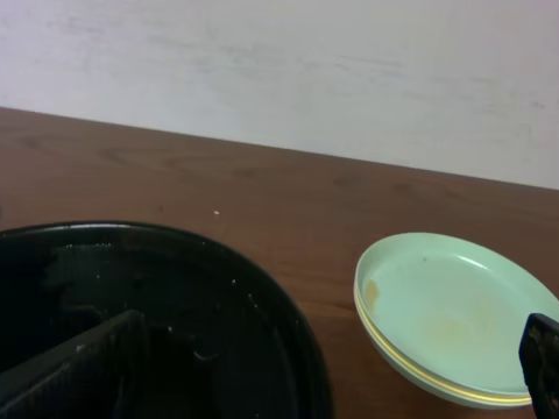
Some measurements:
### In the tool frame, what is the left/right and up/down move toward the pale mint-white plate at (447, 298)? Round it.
You'd move 0.11 metres to the right and 0.16 metres down.

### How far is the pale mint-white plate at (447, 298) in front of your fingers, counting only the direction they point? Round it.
It's 0.22 metres.

